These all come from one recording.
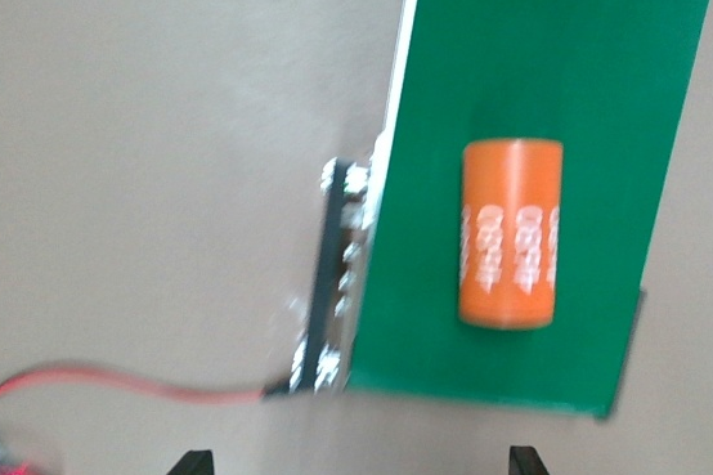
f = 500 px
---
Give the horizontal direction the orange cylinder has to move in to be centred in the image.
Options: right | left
left
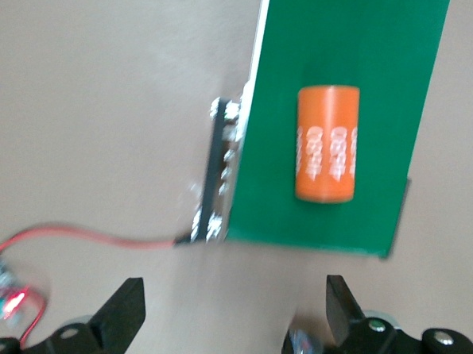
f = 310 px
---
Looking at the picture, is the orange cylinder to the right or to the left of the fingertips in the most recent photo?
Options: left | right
right
